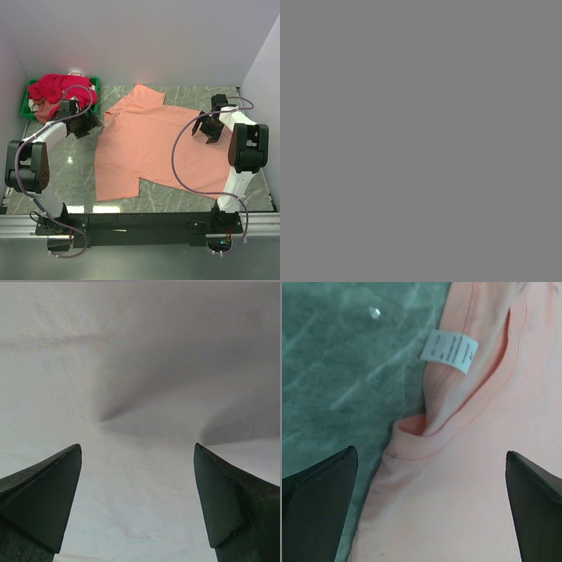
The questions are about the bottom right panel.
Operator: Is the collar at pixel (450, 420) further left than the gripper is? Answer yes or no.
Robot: no
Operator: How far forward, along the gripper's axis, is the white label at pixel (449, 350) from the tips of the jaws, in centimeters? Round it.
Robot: about 8 centimeters
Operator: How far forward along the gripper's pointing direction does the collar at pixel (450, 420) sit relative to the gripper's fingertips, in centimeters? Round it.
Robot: about 6 centimeters
